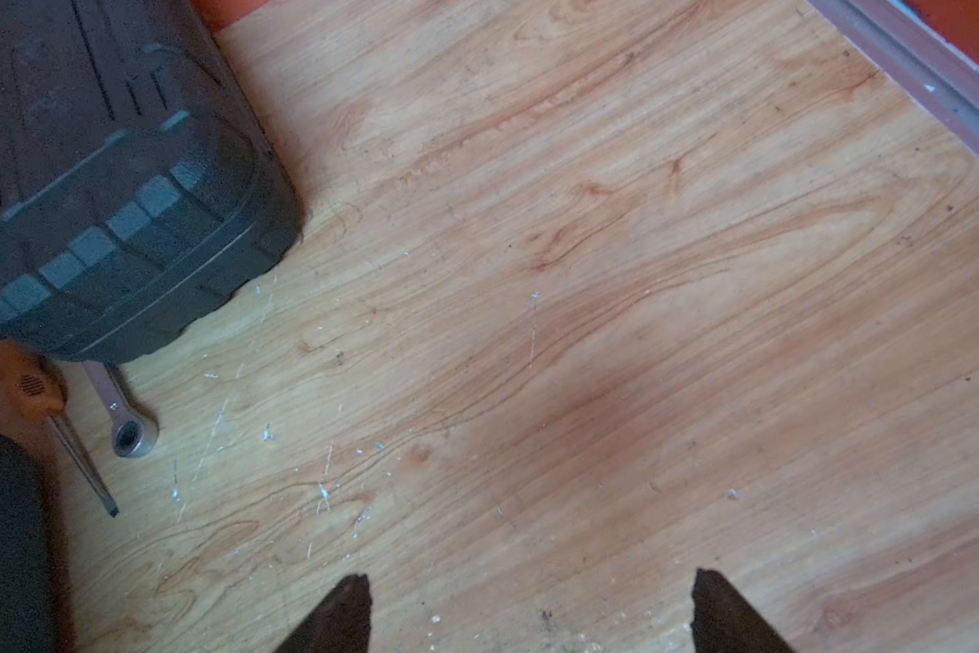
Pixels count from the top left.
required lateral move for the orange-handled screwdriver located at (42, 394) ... Left.
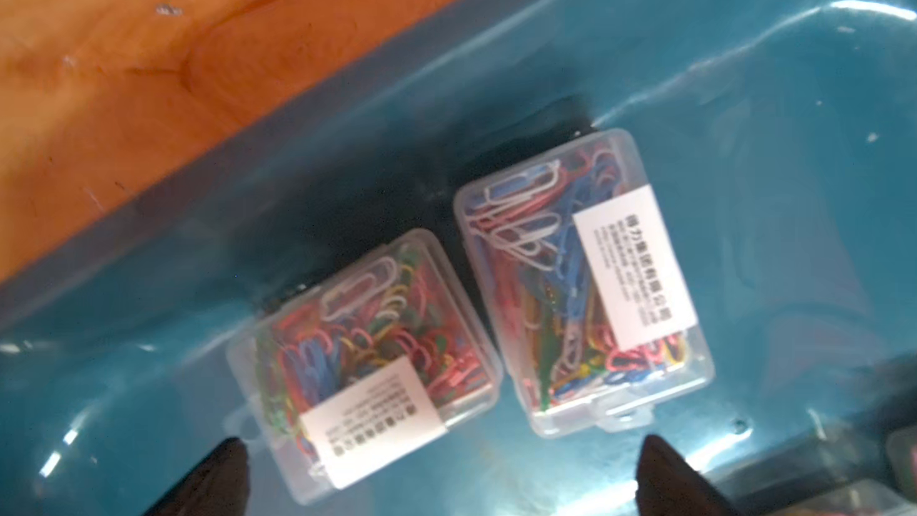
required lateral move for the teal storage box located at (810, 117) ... Right.
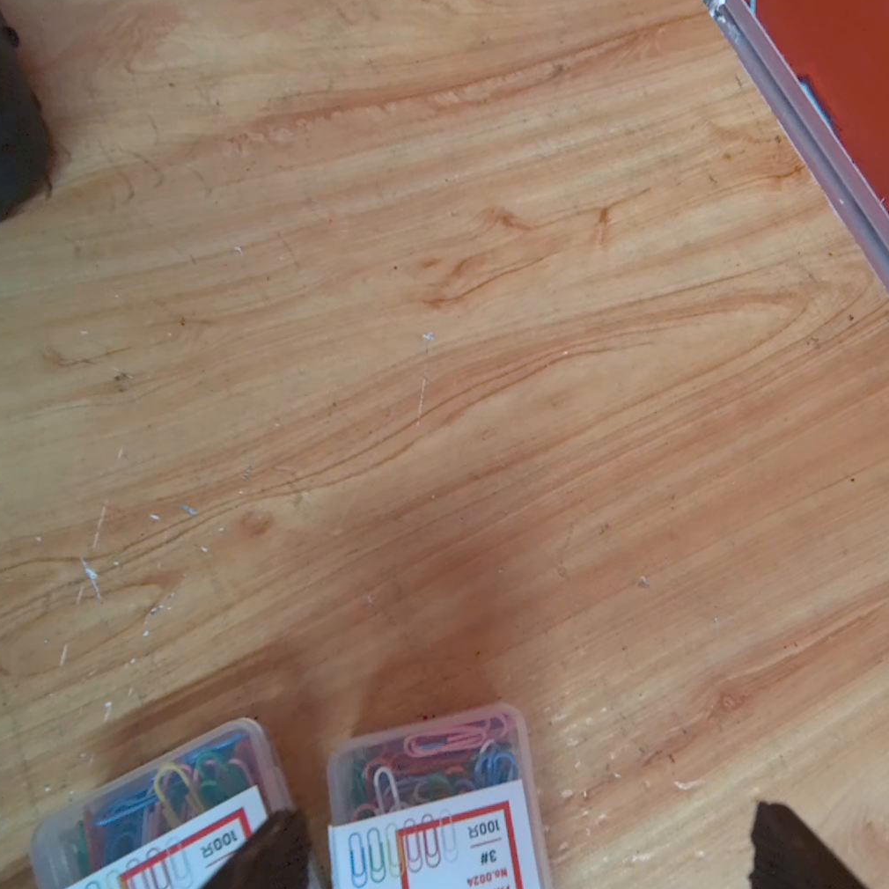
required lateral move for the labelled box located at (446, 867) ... Left.
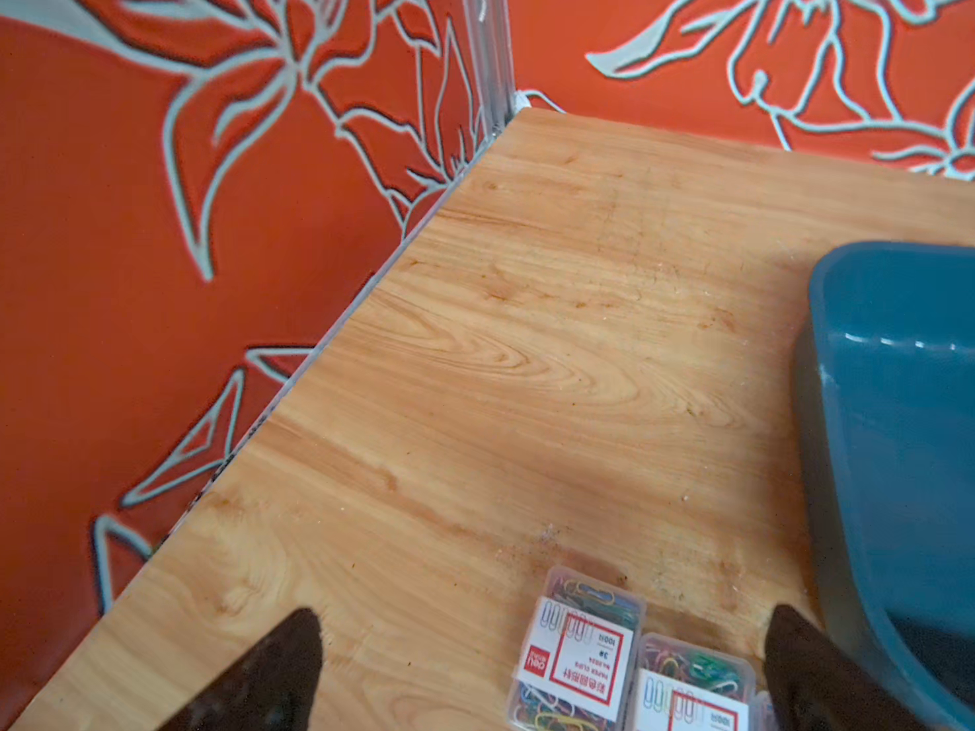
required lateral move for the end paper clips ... Right.
